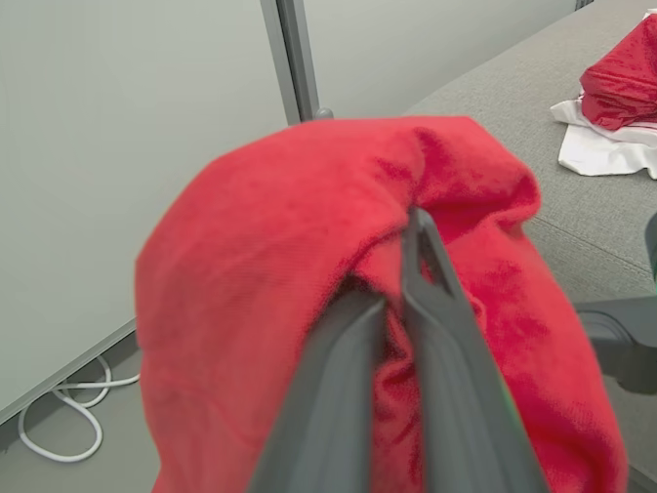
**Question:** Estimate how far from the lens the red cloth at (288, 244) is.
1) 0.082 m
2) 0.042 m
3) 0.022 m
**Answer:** 1

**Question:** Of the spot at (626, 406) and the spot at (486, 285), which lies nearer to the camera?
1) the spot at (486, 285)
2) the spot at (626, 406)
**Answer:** 1

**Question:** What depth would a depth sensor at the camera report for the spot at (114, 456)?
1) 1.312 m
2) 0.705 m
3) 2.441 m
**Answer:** 2

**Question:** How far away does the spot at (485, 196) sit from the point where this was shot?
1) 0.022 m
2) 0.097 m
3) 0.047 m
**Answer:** 2

